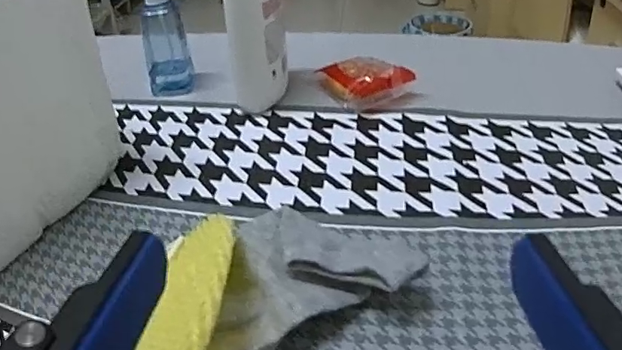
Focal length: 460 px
If the image were rotated 90 degrees counterclockwise, would the blue spray bottle located at (166, 41) be above or below the grey sock located at (330, 274)?
Below

If this image were shown on a transparent display and viewed from its back, is the red snack packet located at (367, 82) to the left or right of the white pump bottle located at (254, 18)?
Left

If I exchange the positions of the white pump bottle located at (254, 18) and the red snack packet located at (367, 82), which way does the white pump bottle located at (254, 18) travel in this photo, left or right?
Right

A point one quarter of the way from the blue spray bottle located at (166, 41) toward the grey sock located at (330, 274) lies on which side of the blue spray bottle located at (166, 41), right or left?
Right

